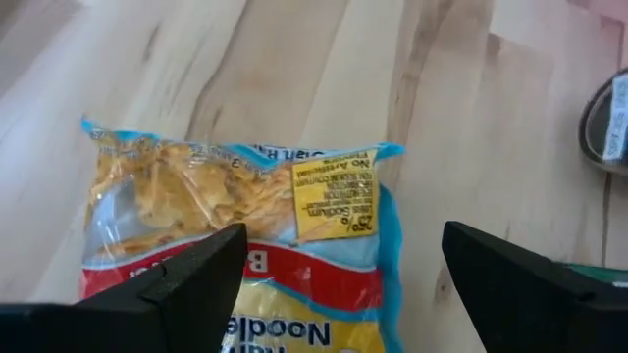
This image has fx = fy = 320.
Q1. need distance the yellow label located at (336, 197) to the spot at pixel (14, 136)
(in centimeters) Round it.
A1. 16 cm

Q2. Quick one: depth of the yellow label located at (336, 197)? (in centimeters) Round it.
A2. 12 cm

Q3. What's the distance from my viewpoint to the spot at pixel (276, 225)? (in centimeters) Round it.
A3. 11 cm

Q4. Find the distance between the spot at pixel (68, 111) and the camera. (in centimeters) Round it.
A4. 16 cm

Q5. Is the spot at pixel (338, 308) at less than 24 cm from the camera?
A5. yes

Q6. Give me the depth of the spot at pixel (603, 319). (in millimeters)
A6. 53 mm

